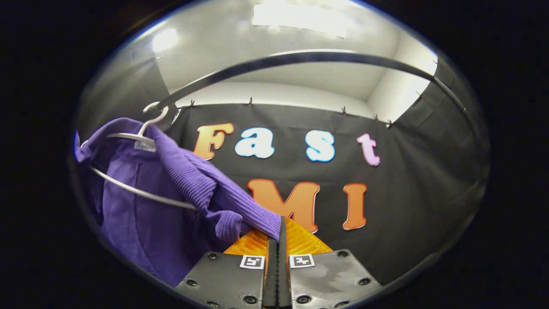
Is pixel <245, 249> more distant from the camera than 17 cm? No
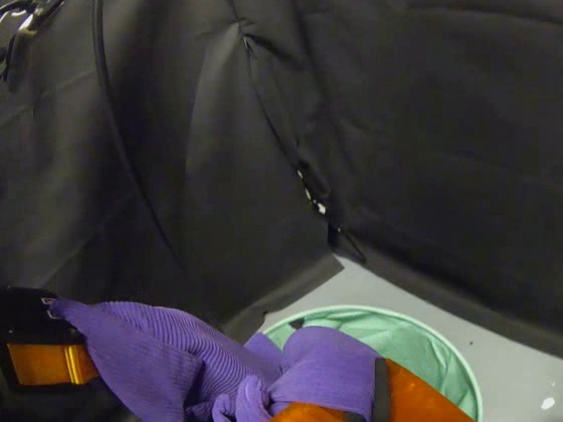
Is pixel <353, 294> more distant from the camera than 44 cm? Yes
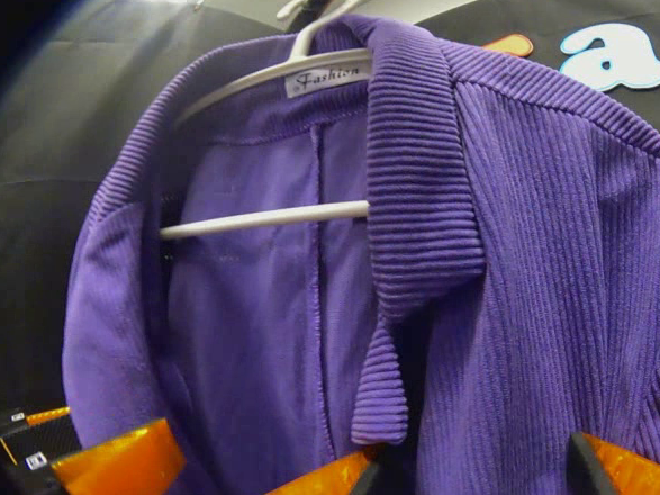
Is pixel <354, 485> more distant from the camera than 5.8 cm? Yes
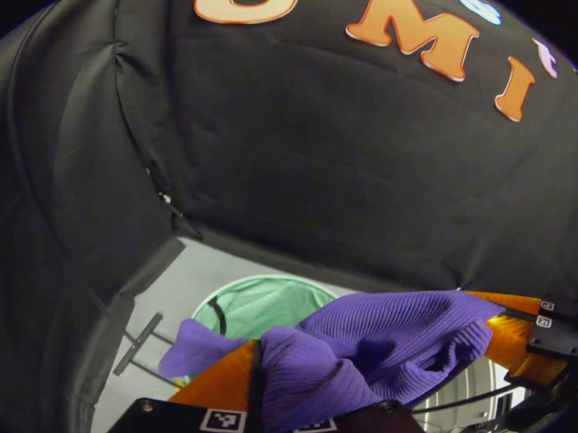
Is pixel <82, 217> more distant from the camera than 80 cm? No
